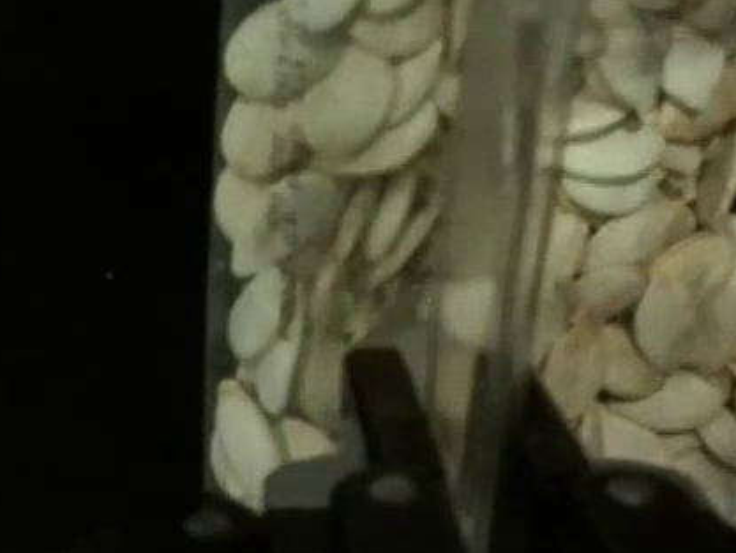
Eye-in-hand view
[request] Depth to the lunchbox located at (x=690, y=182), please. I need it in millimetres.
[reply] 191
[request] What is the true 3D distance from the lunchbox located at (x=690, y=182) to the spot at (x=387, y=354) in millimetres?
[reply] 54
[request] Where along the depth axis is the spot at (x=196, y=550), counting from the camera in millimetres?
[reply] 114
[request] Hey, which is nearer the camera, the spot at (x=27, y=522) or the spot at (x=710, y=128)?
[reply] spot at (x=710, y=128)
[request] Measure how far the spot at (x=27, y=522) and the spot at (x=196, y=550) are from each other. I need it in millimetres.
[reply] 293
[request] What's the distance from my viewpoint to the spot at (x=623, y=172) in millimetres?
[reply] 188
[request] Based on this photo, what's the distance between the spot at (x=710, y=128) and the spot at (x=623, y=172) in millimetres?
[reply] 14
